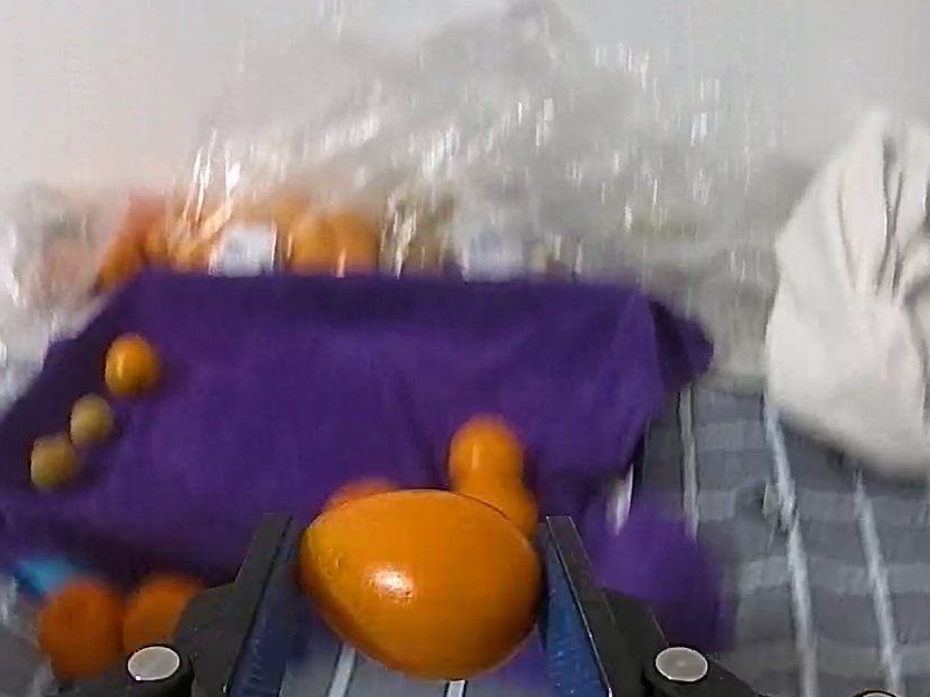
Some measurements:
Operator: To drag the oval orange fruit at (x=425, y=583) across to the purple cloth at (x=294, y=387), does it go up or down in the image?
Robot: Up.
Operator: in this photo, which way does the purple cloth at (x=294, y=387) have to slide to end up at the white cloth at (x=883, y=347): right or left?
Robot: Right.
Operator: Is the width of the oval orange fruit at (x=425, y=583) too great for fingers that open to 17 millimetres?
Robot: Yep.
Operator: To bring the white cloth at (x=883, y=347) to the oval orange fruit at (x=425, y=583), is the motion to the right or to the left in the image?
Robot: Left.
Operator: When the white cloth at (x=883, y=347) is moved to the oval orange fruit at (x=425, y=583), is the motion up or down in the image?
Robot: Down.
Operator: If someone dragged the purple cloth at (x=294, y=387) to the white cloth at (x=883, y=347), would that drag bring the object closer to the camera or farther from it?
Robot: Closer.
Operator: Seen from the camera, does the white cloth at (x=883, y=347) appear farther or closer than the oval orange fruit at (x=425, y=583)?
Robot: Farther.
